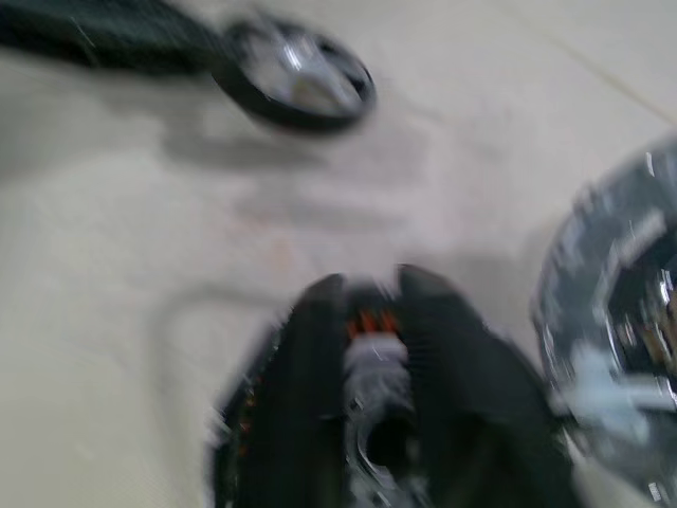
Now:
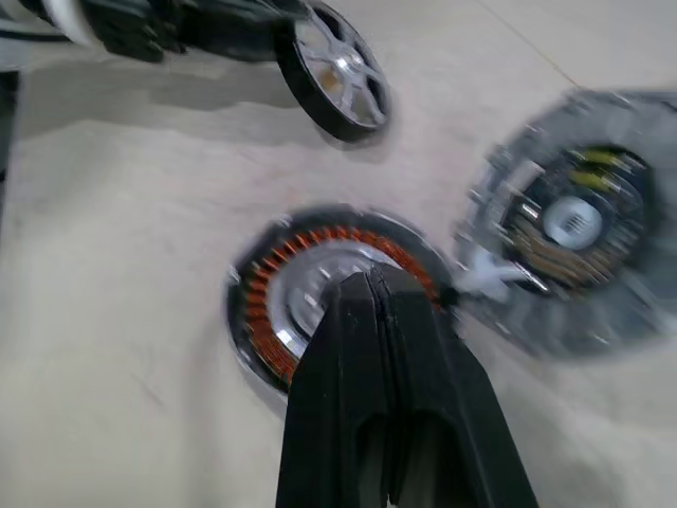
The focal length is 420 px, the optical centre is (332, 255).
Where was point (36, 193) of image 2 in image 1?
out of view
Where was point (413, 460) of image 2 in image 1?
on the gripper
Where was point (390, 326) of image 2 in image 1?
on the gripper
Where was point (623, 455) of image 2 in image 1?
out of view
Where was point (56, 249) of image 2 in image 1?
out of view
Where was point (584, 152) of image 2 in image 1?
out of view
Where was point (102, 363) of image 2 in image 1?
out of view
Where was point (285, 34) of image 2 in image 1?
moved
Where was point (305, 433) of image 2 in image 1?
on the gripper
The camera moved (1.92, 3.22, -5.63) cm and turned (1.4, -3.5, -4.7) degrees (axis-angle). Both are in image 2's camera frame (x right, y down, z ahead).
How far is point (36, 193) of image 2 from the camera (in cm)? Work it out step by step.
Same point in image 1: out of view, so can't triangulate
Depth: about 20.6 cm
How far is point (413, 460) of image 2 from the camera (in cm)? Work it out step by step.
Same point in image 1: it moves with the camera, so can't triangulate
Depth: about 6.2 cm
